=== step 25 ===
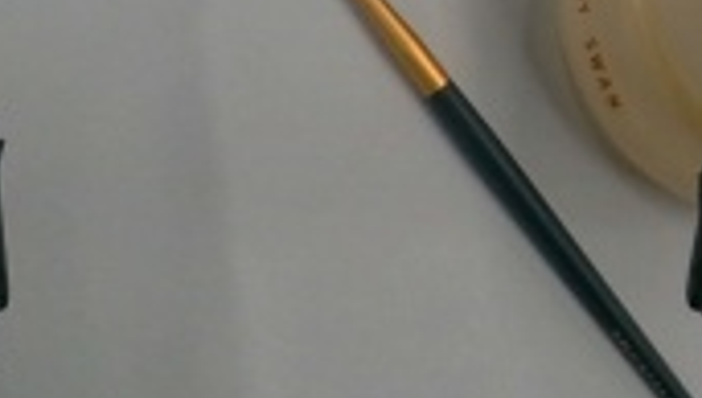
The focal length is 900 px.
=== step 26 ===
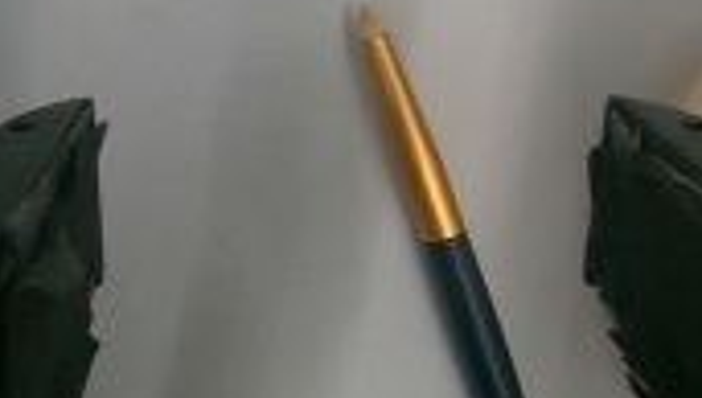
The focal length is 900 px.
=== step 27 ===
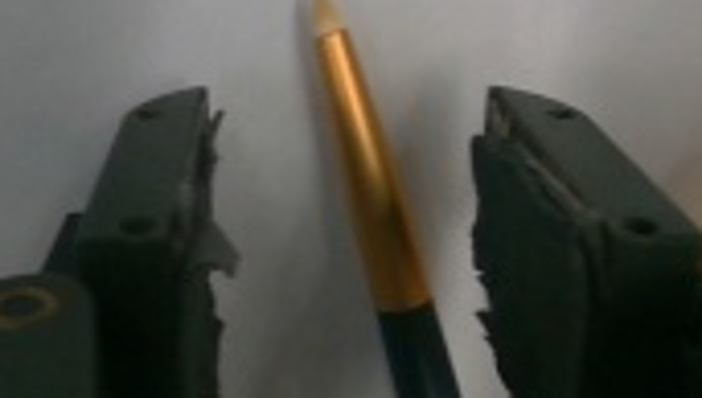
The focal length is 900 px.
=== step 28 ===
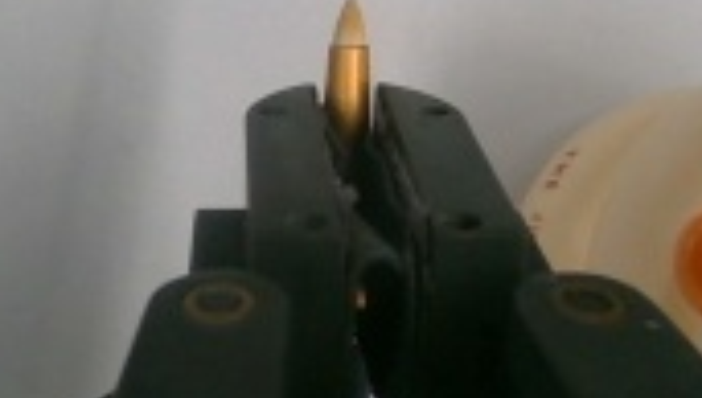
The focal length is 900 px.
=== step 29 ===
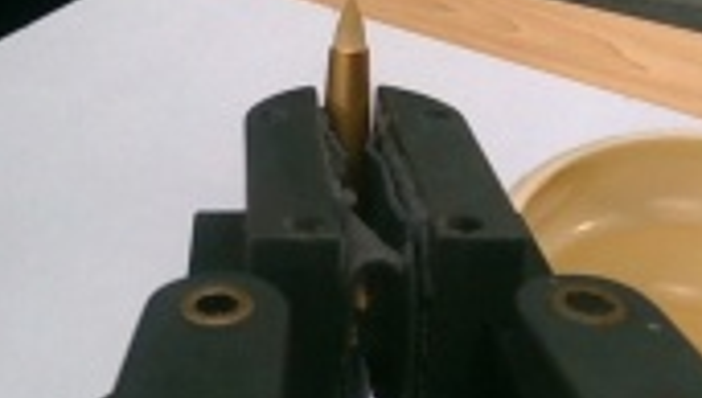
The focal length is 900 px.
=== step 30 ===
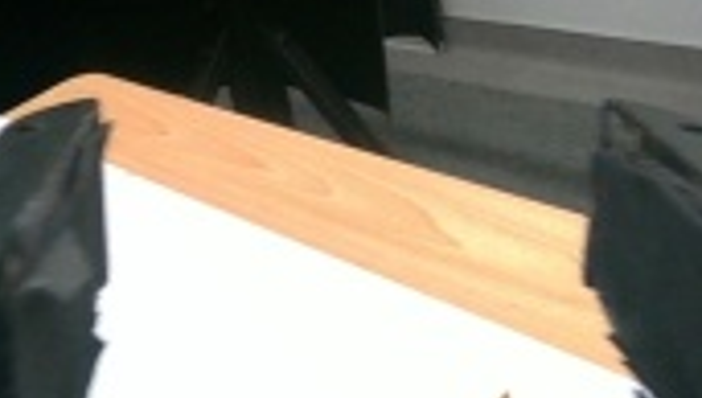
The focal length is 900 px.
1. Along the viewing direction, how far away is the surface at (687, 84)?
Relative to the camera, the surface at (687, 84) sits at a depth of 1676 mm.
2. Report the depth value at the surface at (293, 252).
The depth of the surface at (293, 252) is 403 mm.
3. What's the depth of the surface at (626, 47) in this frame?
The estimated depth of the surface at (626, 47) from the camera is 1712 mm.
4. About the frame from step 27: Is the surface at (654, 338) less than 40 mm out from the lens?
nope
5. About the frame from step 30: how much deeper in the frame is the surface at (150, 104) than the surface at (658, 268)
The depth of the surface at (150, 104) exceeds that of the surface at (658, 268) by 496 mm.
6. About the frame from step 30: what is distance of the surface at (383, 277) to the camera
The range from the camera to the surface at (383, 277) is 381 mm.
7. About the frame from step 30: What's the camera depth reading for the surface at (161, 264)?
The photo places the surface at (161, 264) at a depth of 409 mm.
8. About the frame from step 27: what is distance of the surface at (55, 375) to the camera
The distance between the camera and the surface at (55, 375) comes out to 60 mm.
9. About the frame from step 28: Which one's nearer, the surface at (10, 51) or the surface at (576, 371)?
Between the surface at (10, 51) and the surface at (576, 371), the lens is nearest to the surface at (576, 371).
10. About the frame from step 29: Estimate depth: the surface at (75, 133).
Looking through the camera, the surface at (75, 133) is about 482 mm away.
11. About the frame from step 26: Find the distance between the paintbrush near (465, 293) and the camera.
The paintbrush near (465, 293) sits 154 mm from the camera.
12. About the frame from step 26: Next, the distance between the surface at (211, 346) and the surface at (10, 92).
The surface at (211, 346) and the surface at (10, 92) are 53 mm apart.
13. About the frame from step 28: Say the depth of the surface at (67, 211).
The estimated depth of the surface at (67, 211) from the camera is 189 mm.
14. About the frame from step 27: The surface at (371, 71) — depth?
Along the camera's viewing axis, the surface at (371, 71) is 116 mm out.
